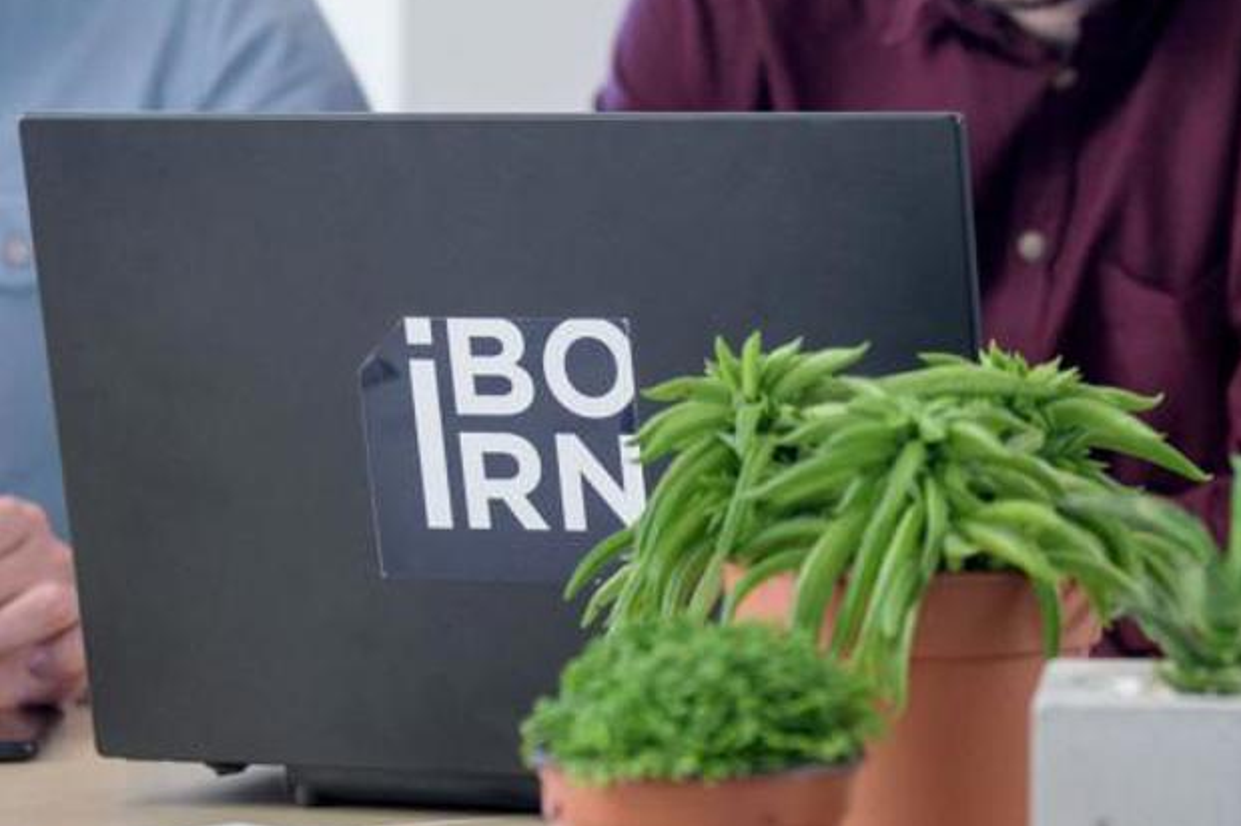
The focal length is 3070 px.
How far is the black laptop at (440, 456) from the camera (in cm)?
113.9
